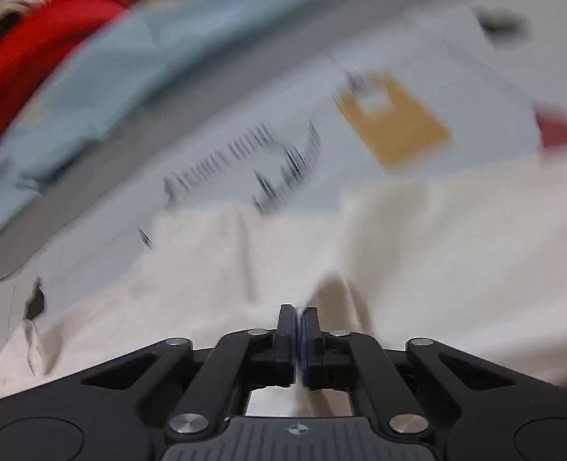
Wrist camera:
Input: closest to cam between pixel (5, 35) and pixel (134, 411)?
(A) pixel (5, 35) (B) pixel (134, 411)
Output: (B)
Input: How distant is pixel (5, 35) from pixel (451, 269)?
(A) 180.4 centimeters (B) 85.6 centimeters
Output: (B)
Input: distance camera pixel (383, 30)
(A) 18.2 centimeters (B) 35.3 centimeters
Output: (B)
